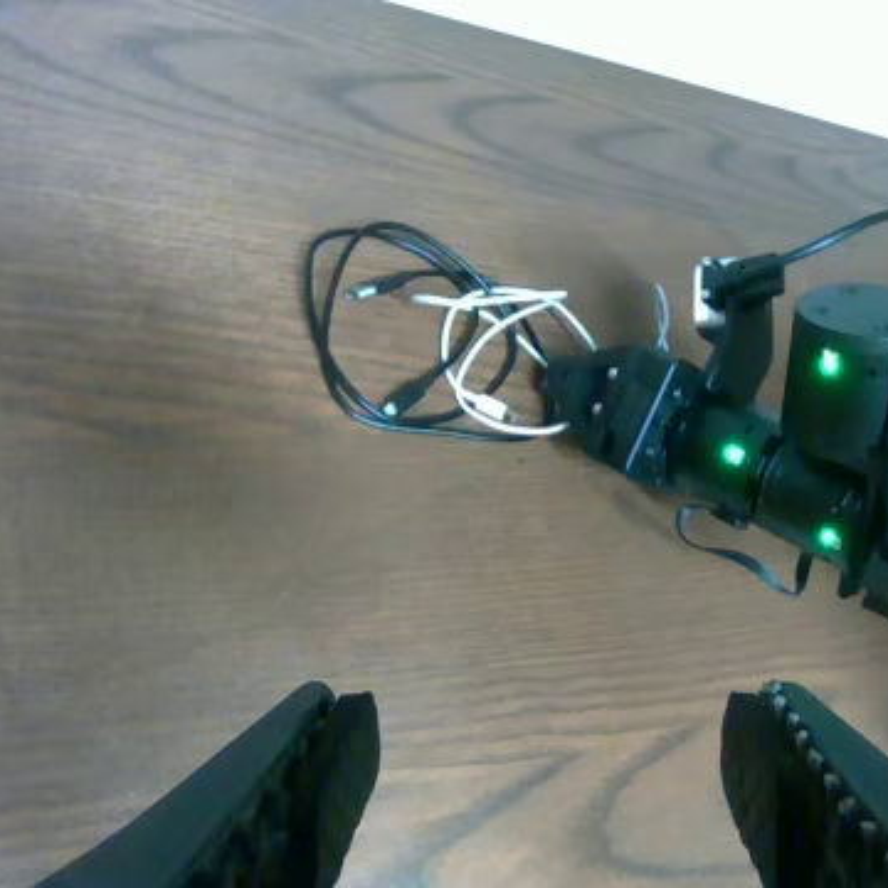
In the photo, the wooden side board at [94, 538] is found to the left of the gripper.
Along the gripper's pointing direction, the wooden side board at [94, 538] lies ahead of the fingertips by 22.5 cm.
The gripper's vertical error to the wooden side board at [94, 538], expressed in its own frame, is 11.9 cm down.
